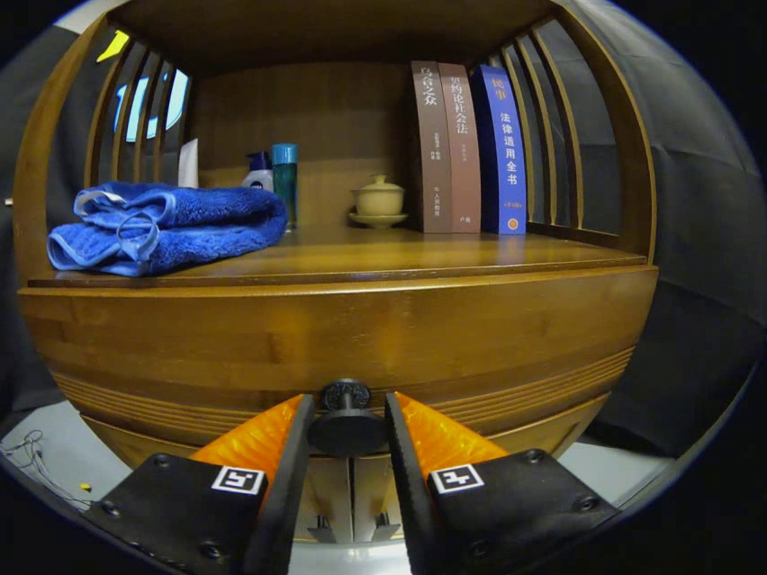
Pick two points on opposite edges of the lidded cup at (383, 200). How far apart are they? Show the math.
Real size ≈ 6.9 cm
Edges: (354, 203), (404, 199)
Apparent size = √((404 - 354)² + (203 - 199)²) = 50 px
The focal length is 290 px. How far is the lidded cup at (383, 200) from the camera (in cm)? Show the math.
Depth = focal length × real size / apparent size = 290 × 6.9 / 50 = 40.0 cm
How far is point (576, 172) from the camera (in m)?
0.238
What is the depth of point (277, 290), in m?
0.138
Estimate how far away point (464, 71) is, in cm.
27.5
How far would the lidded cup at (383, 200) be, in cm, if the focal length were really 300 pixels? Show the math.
Depth = focal length × real size / apparent size = 300 × 6.9 / 50 = 41.4 cm
